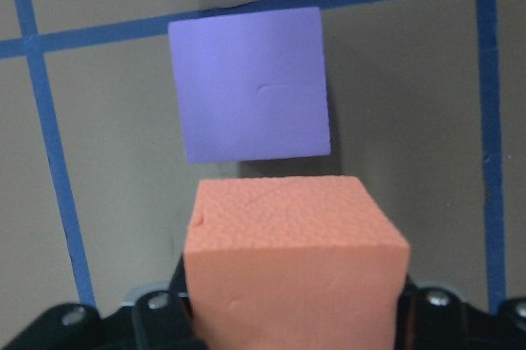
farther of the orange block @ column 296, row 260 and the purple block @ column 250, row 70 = the purple block
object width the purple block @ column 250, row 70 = 6.0 centimeters
